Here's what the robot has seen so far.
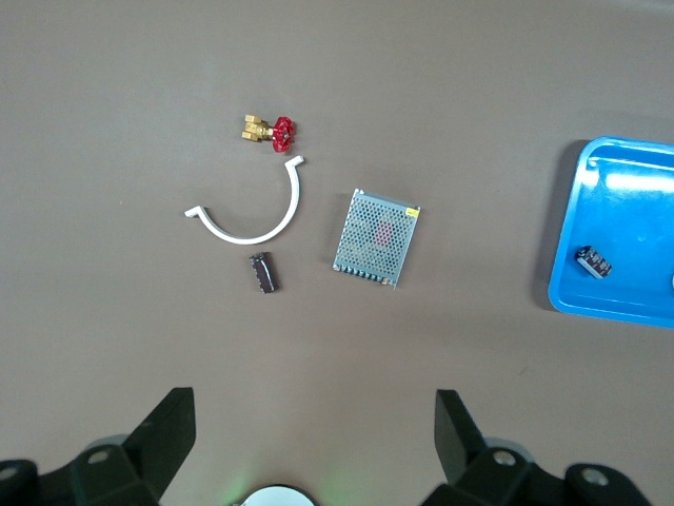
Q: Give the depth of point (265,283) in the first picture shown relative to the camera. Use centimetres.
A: ~63.6cm
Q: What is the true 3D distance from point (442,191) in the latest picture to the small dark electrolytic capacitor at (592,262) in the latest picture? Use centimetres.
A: ~24.8cm
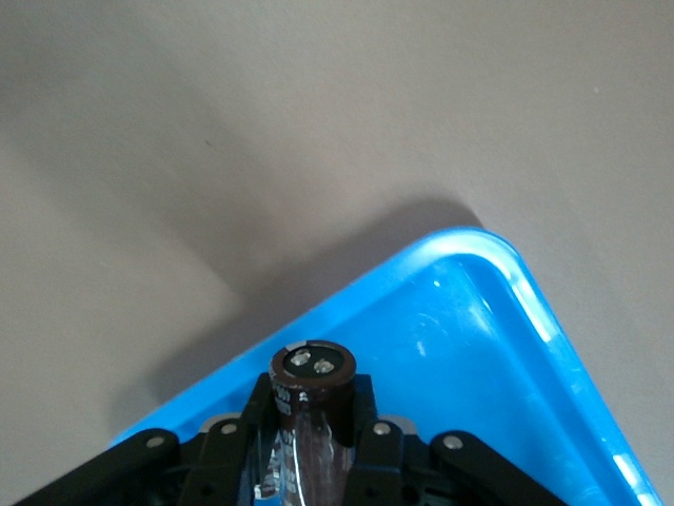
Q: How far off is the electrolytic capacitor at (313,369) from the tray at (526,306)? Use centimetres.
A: ~11.8cm
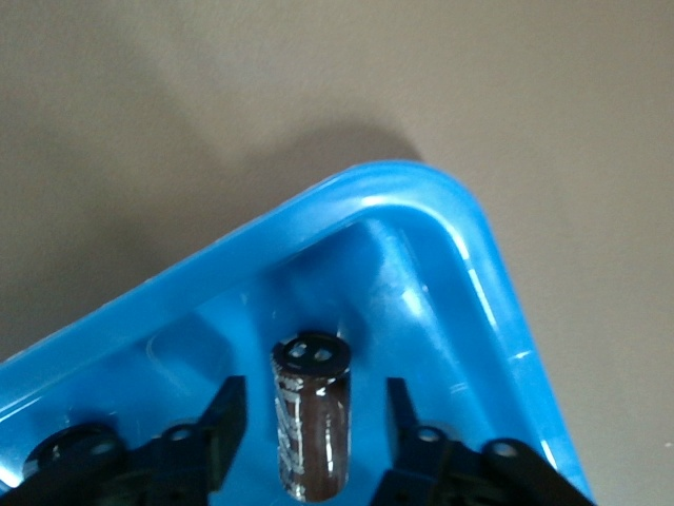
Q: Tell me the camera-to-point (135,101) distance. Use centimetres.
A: ~12.7cm
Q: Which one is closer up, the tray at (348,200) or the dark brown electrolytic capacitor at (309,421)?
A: the tray
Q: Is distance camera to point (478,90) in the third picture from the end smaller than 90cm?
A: yes
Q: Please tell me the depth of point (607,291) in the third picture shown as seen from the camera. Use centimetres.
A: ~18.1cm
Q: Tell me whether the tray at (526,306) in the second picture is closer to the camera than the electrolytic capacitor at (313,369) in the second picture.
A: no
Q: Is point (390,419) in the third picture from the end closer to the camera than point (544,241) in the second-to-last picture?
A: no
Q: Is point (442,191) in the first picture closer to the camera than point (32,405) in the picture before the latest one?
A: no
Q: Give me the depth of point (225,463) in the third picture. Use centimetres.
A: ~13.2cm
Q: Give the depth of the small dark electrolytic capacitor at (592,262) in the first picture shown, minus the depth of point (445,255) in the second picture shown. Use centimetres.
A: 41.4cm
